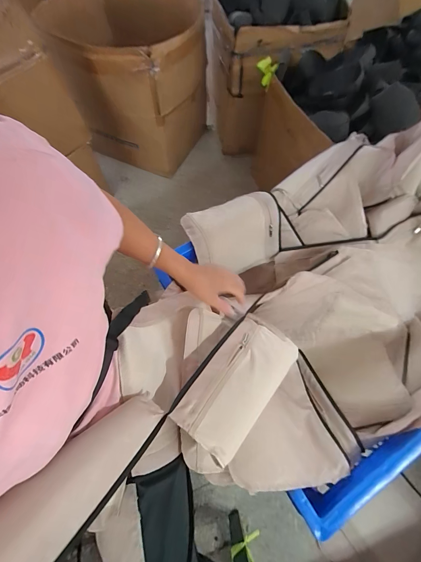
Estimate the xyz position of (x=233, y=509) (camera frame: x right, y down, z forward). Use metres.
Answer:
(0.070, 0.711, 0.865)

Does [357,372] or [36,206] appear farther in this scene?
[357,372]

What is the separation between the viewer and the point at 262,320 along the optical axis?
701mm

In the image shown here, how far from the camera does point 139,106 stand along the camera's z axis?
1.052m

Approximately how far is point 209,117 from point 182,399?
1543 millimetres

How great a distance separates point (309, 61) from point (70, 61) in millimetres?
894

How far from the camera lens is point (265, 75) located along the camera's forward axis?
101.9cm

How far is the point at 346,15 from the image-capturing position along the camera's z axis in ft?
3.182

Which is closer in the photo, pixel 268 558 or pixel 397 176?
pixel 397 176

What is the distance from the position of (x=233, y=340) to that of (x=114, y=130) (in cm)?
119.0

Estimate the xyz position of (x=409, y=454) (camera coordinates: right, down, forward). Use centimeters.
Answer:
(37.5, 32.7, 53.2)

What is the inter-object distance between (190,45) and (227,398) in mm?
1244

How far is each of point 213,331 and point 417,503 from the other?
915 mm

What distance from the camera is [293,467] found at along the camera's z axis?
19.58 inches

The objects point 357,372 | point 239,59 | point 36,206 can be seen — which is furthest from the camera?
point 239,59

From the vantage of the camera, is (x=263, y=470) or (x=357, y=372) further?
(x=357, y=372)

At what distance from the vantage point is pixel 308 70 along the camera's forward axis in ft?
3.172

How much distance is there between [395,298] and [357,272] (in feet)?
0.418

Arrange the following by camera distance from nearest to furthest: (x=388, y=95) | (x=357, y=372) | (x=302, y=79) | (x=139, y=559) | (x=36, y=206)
(x=36, y=206), (x=139, y=559), (x=357, y=372), (x=388, y=95), (x=302, y=79)

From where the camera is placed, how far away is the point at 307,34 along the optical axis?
3.295ft

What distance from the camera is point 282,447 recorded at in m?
0.516

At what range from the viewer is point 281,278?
32.46 inches

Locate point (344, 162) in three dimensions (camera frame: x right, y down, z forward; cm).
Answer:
(38.2, -34.1, 77.2)
